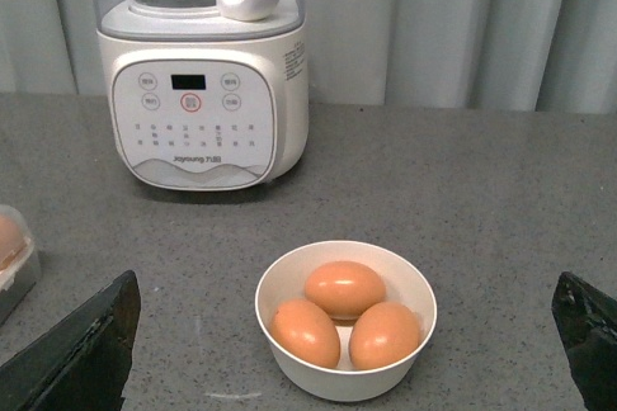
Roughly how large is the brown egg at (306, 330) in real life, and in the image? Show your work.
Physical span ≈ 4.9 cm
Opposite edges: (275, 311), (339, 351)
Span in pixels = √((339 − 275)² + (351 − 311)²) = 75 px
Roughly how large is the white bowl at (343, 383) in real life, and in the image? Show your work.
Physical span ≈ 11.7 cm
Opposite edges: (271, 265), (411, 365)
Span in pixels = √((411 − 271)² + (365 − 265)²) = 172 px
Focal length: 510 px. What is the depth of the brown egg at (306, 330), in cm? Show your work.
Distance = focal length × physical span / span in pixels = 510 × 4.9 / 75 = 33.3 cm
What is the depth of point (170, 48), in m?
0.431
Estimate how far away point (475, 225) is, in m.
0.483
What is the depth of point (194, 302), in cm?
39.6
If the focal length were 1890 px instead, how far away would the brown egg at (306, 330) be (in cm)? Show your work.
Distance = focal length × physical span / span in pixels = 1890 × 4.9 / 75 = 123.5 cm
